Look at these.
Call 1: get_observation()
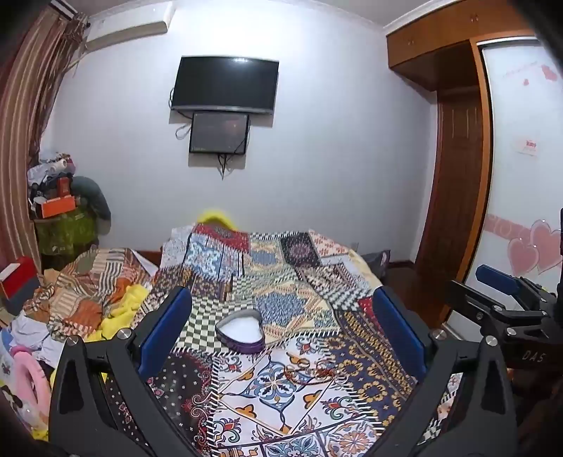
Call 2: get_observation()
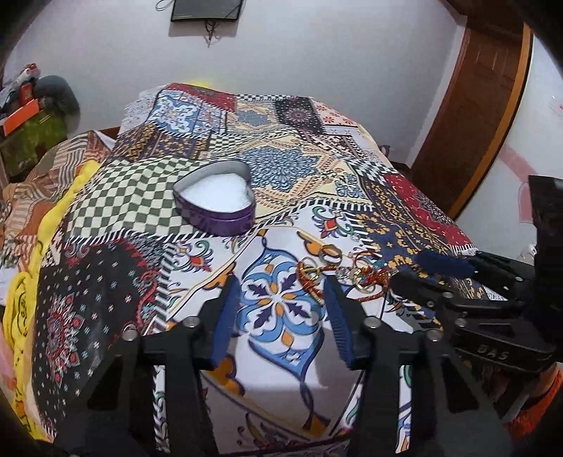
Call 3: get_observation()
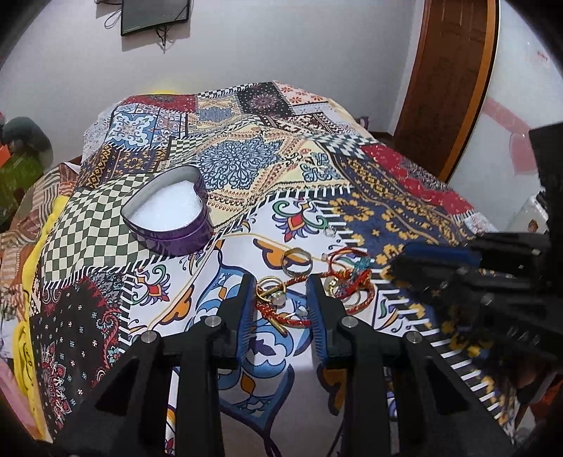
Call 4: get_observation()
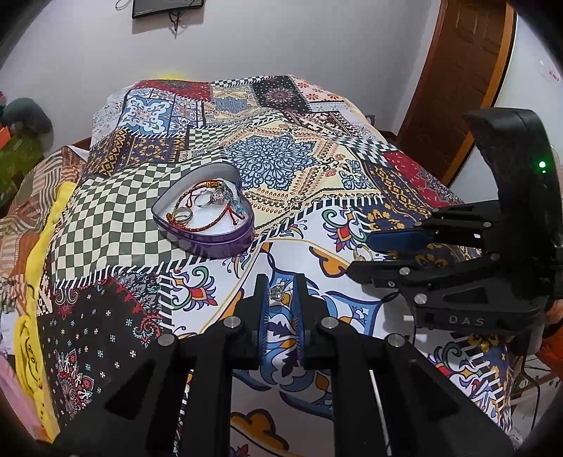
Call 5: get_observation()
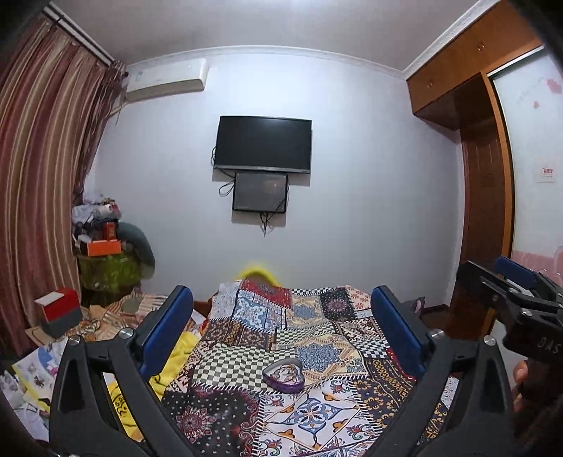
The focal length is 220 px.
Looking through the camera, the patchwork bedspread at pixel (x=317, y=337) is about 62.4 cm away.
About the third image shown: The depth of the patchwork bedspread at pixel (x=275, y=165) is 25.6 cm.
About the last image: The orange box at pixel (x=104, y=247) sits 112.8 cm from the camera.
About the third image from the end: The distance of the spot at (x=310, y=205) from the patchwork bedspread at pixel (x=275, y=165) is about 9.1 cm.
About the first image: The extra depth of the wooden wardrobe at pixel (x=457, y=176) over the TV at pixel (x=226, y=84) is 25.8 cm.
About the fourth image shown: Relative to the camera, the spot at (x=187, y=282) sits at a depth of 17.6 cm.
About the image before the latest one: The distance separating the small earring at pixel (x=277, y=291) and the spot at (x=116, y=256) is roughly 16.6 cm.
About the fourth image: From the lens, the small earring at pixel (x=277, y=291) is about 15.1 cm away.
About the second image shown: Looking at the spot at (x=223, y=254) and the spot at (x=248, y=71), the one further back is the spot at (x=248, y=71).
